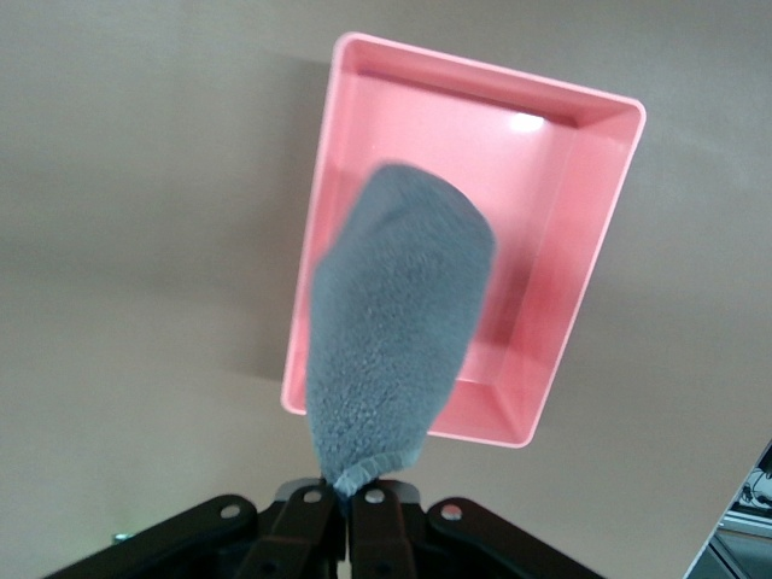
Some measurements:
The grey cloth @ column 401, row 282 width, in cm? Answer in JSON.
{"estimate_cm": 5.3}

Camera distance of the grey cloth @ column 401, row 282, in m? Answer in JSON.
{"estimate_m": 0.162}

